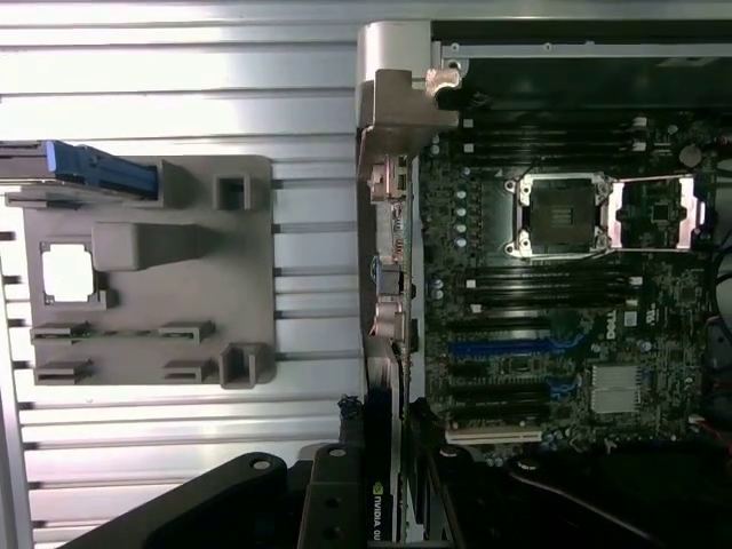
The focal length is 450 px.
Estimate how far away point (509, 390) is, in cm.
41.4
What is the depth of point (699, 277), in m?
0.408
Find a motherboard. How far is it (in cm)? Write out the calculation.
Position in the image: (567, 220)
Opposite edges: (561, 449), (569, 111)
Apparent size = √((569 - 561)² + (449 - 111)²) = 338 px
Physical size ≈ 30.7 cm
Distance from the camera = focal length × physical size / apparent size = 450 × 30.7 / 338 = 40.9 cm
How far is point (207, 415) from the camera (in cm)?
42.9
